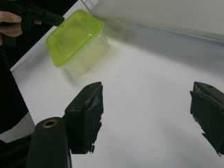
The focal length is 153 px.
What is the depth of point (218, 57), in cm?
19.0
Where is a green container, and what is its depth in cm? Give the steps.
Pixel: (77, 38)
Opposite edges: (55, 66), (100, 21)
Size in pixels = √((100 - 55)² + (66 - 21)²) = 64 px
True size ≈ 11.5 cm
Depth = focal length × true size / size in pixels = 153 × 11.5 / 64 = 27.5 cm
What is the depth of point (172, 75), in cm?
20.6
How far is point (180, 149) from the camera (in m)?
0.158
